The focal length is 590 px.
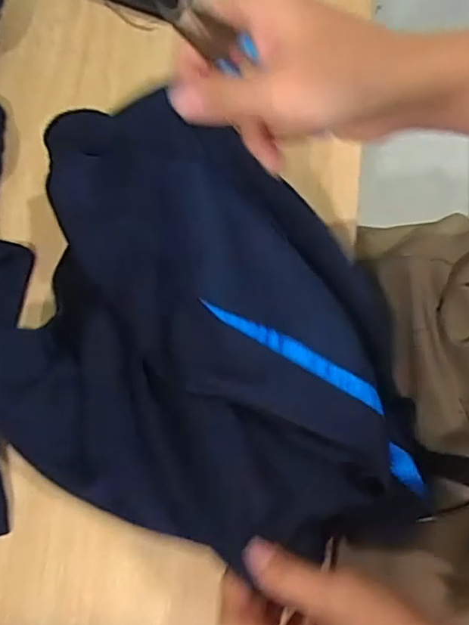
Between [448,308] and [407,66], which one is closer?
[407,66]

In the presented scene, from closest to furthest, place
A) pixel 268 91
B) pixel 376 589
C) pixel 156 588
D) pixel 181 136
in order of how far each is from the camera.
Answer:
pixel 376 589
pixel 268 91
pixel 181 136
pixel 156 588

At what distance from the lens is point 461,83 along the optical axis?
0.337 metres

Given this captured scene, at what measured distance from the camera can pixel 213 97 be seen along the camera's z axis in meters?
0.363

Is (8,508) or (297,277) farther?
(8,508)

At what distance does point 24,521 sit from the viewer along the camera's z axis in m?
0.449

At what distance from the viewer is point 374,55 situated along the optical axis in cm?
32.3

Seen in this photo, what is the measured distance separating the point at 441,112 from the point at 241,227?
13.8cm

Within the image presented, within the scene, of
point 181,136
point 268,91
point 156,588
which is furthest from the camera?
point 156,588

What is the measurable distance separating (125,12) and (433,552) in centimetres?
55.8

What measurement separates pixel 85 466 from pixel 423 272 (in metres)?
0.332

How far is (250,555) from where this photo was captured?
1.125 ft

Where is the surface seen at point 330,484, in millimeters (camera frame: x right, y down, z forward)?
(67, 120, 389)

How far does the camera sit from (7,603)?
1.427 ft

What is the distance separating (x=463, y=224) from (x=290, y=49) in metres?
0.307

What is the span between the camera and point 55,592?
433mm

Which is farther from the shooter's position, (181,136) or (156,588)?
(156,588)

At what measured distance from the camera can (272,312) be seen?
1.318 ft

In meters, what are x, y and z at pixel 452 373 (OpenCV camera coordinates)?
(0.191, 0.054, 0.492)

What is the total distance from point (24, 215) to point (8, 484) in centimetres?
22.7

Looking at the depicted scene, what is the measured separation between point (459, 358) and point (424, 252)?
4.20 inches

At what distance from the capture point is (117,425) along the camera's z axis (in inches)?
16.91

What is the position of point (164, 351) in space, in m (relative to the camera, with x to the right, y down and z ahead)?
(-0.049, 0.030, 0.426)
